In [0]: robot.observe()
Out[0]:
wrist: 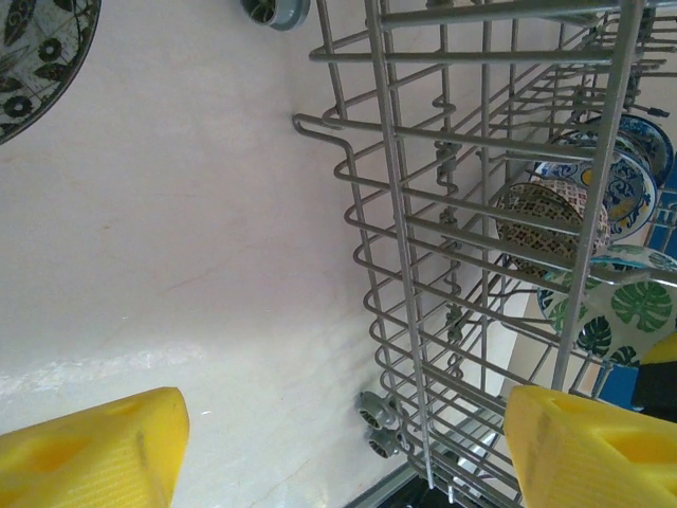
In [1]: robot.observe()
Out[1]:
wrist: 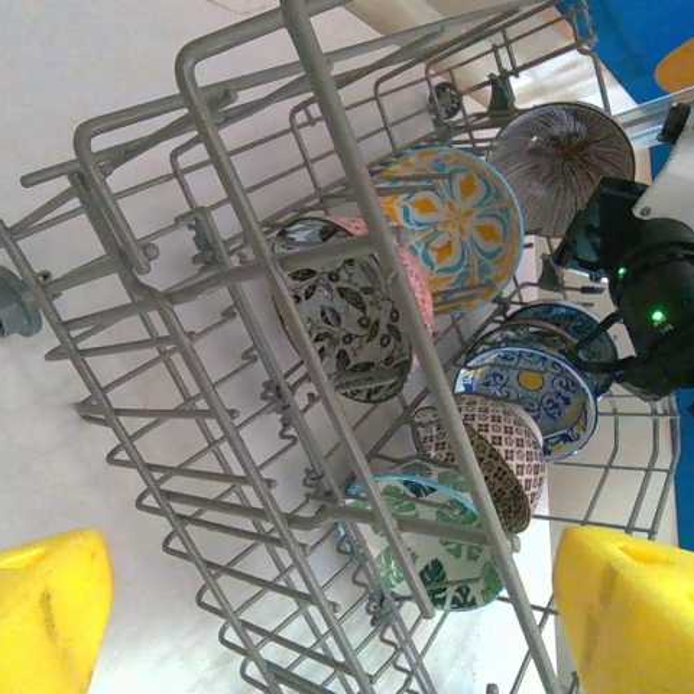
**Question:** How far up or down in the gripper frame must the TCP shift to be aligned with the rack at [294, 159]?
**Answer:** About 1.5 centimetres up.

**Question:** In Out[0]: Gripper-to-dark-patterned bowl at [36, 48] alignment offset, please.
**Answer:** Approximately 8.5 centimetres left and 7.4 centimetres up.

